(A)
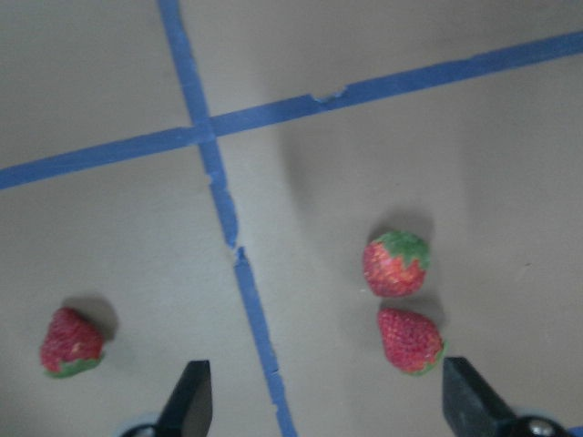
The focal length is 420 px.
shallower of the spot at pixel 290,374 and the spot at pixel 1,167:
the spot at pixel 1,167
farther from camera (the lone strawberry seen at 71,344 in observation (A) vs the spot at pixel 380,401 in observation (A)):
the spot at pixel 380,401 in observation (A)
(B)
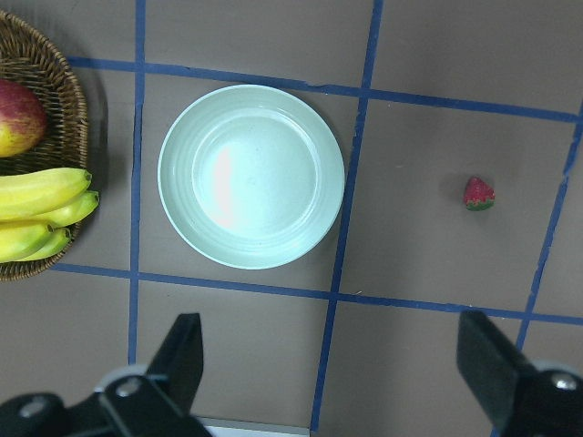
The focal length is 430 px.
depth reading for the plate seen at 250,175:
18.3 inches
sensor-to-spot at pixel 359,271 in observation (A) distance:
9.0 inches
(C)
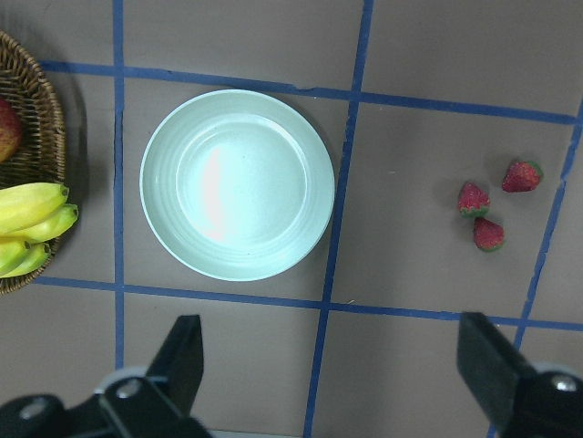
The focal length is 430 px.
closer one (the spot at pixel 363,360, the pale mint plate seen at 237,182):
the pale mint plate seen at 237,182
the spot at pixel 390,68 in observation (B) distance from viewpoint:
17.5 inches
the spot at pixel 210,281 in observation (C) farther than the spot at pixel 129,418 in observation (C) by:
15.7 inches
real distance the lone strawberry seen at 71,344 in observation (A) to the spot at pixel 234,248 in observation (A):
3.8 inches
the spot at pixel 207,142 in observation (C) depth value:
17.0 inches
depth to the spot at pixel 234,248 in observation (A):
8.8 inches
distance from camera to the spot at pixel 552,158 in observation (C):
17.8 inches
